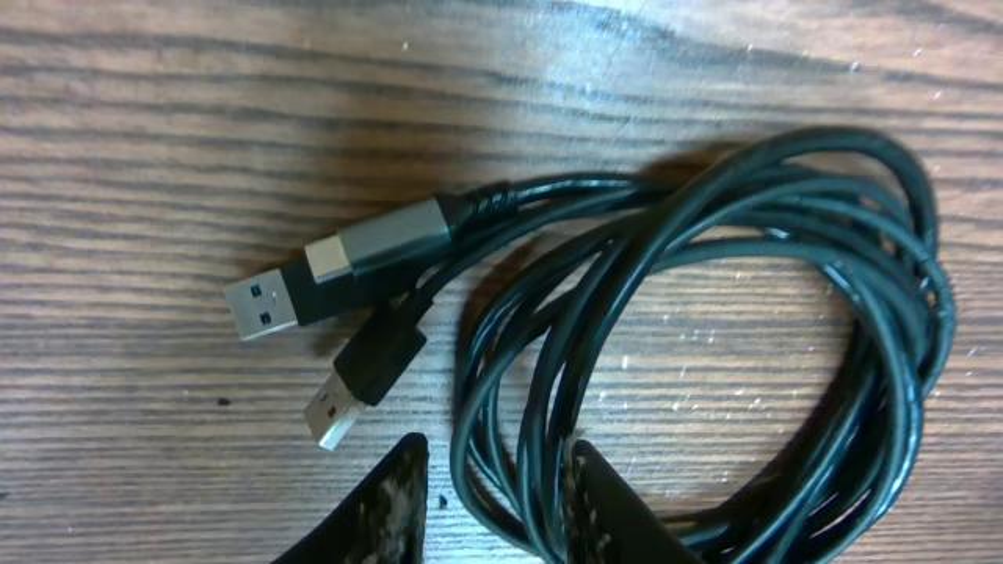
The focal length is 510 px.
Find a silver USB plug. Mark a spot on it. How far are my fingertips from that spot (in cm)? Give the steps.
Where the fingertips would meet: at (497, 463), depth: about 9.5 cm
Silver USB plug: at (333, 412), depth: about 10.5 cm
Ahead = object depth - fingertip depth = 10.5 - 9.5 = 1.0 cm
Right of the fingertips: about -3.4 cm
Down from the fingertips: about -0.7 cm
Distance = sqrt(ahead^2 + right^2 + down^2) = sqrt(1.0^2 + (-3.4)^2 + (-0.7)^2) = 3.6 cm
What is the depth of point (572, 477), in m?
0.09
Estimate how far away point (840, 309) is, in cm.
12.7
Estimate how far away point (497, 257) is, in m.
0.12
